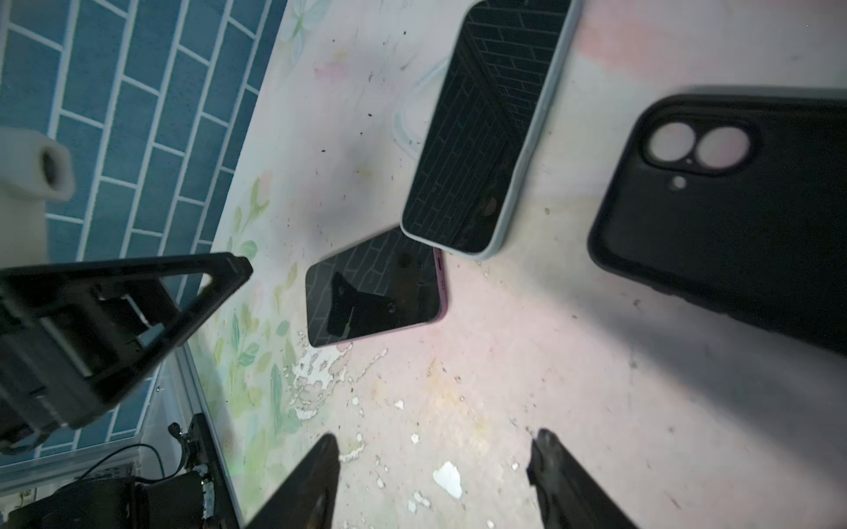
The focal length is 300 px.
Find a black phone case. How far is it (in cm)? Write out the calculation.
Location: (736, 243)
Opposite edges: (717, 311), (724, 95)
Size in pixels = √((724 - 717)² + (311 - 95)²) = 216 px
True size ≈ 8.2 cm
Distance = focal length × true size / size in pixels = 300 × 8.2 / 216 = 11.4 cm
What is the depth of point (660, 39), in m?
0.142
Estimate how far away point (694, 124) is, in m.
0.131
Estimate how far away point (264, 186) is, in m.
0.383
